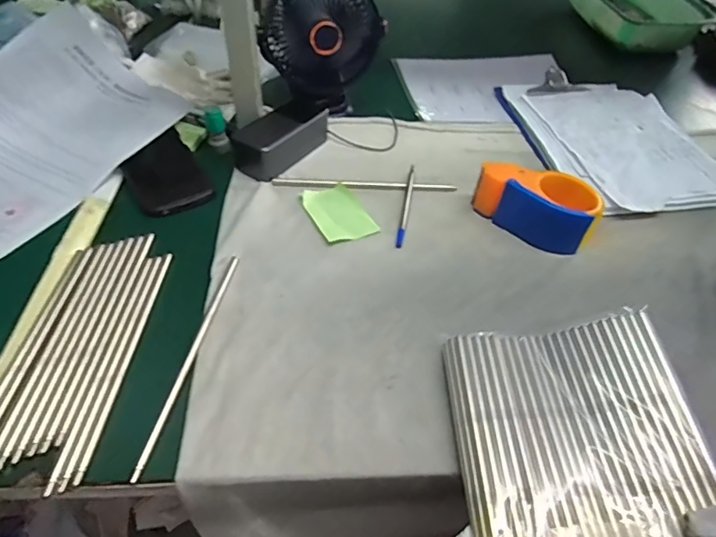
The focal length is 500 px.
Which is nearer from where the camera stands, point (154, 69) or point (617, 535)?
point (617, 535)

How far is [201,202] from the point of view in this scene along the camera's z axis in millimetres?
579

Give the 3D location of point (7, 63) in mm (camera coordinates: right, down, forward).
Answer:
(-417, -245, 631)

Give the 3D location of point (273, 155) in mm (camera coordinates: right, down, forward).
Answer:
(-97, -132, 592)

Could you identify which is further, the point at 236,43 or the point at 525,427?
the point at 236,43

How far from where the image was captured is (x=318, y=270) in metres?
0.517

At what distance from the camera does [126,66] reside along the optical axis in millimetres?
709

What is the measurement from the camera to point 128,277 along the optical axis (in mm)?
502

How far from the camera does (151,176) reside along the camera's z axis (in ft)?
1.971

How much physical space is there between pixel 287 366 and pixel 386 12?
3.793ft

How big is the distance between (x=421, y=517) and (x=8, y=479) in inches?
12.27

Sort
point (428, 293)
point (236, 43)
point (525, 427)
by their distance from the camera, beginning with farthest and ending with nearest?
point (236, 43) → point (428, 293) → point (525, 427)

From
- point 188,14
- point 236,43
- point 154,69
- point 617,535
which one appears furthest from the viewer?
point 188,14

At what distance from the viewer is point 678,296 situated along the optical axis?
516 mm

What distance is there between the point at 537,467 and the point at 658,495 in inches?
3.20

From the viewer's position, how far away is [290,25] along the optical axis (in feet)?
2.212

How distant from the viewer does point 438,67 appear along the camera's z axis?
2.828ft

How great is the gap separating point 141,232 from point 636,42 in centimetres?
102.1

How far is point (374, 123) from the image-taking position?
0.714 meters

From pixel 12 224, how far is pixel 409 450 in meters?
0.466

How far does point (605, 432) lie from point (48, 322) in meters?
0.469

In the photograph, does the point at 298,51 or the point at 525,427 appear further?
the point at 298,51

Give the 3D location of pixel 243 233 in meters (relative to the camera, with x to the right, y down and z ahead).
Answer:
(-0.122, -0.037, 0.547)
